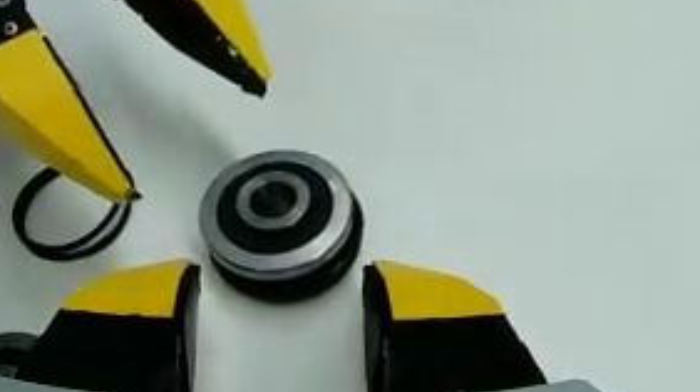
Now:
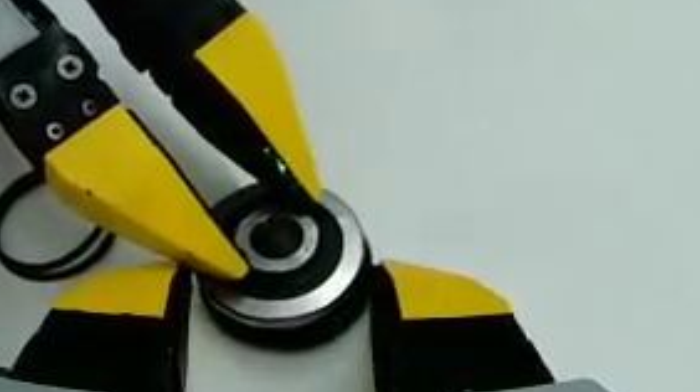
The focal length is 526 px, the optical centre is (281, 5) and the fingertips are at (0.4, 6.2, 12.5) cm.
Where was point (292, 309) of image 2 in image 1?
[286, 261]
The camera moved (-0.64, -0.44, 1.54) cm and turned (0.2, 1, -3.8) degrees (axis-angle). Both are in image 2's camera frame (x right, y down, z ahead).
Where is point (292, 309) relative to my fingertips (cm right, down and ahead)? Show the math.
Match in image 1: (286, 261)
Lens distortion: too large to triangulate
Depth by eye ≈ 10.2 cm
Right of the camera ≈ 0.2 cm
Down from the camera ≈ 6.7 cm
From the fingertips = (right, down, depth) - fingertips = (0.2, 6.7, 10.2) - (0.4, 6.2, 12.5) = (-0.2, 0.5, -2.3) cm
Would closing now pinch that exact spot? yes
